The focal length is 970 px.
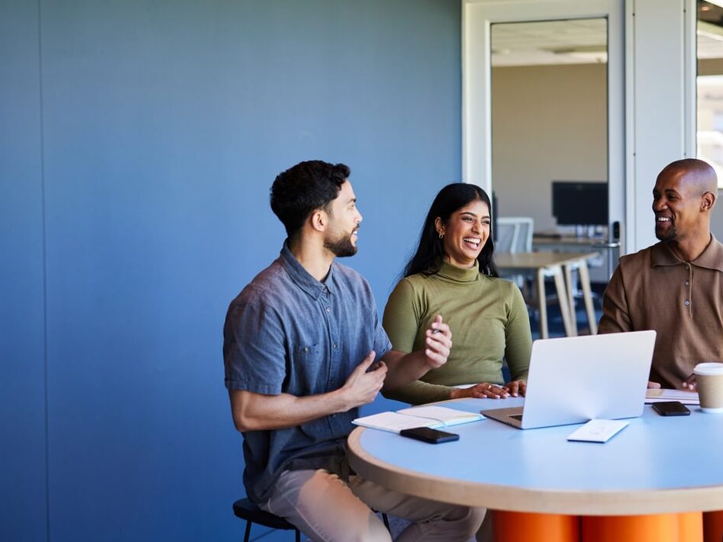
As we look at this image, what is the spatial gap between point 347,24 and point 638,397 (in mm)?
2673

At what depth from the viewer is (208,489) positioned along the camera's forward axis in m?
3.46

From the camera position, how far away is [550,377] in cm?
195

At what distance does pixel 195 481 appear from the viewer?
3388mm

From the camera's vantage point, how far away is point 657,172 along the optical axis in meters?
5.05

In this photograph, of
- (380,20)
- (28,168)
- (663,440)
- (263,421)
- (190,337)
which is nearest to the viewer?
(663,440)

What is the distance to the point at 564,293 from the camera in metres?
7.67

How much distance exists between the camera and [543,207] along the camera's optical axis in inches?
501

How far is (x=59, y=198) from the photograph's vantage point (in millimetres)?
2784

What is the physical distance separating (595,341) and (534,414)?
202mm

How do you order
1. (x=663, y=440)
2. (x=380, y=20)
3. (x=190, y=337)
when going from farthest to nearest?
(x=380, y=20)
(x=190, y=337)
(x=663, y=440)

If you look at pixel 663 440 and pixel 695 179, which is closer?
pixel 663 440

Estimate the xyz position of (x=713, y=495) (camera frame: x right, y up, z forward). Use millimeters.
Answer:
(577, -368, 1585)

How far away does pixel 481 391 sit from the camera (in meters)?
2.47

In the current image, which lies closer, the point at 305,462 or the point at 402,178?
the point at 305,462

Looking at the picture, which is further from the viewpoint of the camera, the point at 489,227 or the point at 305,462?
the point at 489,227

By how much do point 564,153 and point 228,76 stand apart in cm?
965

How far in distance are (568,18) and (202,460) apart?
124 inches

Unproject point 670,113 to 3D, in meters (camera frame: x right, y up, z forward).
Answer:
(1.61, 0.82, 5.04)

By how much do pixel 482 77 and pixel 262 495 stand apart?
3483 mm

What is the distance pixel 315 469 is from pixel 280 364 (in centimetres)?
28

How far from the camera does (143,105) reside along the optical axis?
311 cm

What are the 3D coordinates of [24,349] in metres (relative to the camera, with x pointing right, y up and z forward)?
(-0.93, -0.22, 2.71)
